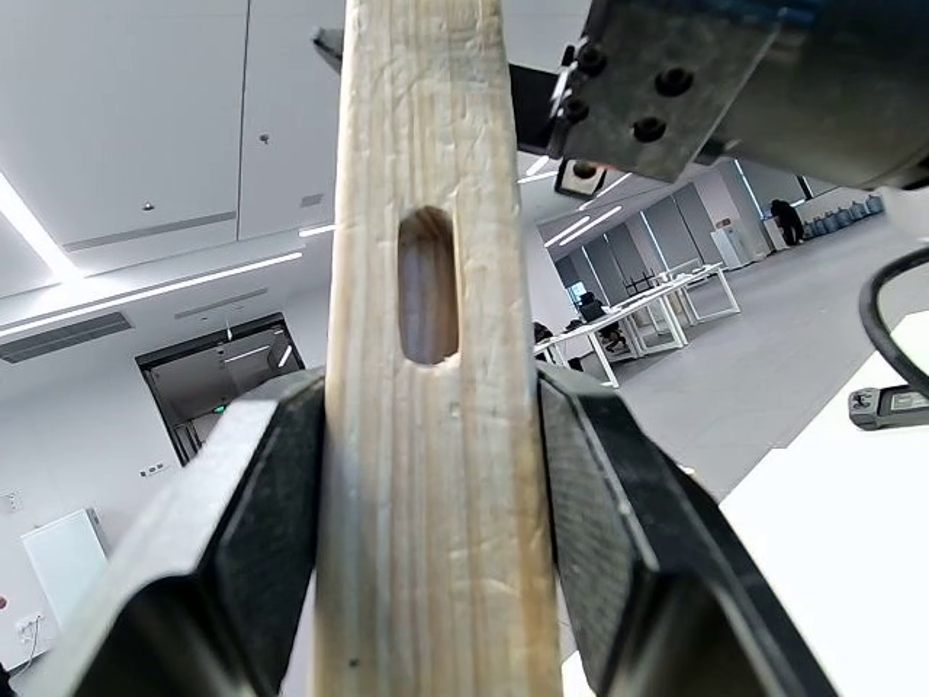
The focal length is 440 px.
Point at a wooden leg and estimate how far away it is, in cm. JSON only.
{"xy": [437, 577], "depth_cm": 7.1}
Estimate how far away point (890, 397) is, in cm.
57.3
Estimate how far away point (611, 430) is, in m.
0.065
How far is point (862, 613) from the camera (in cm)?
37.3
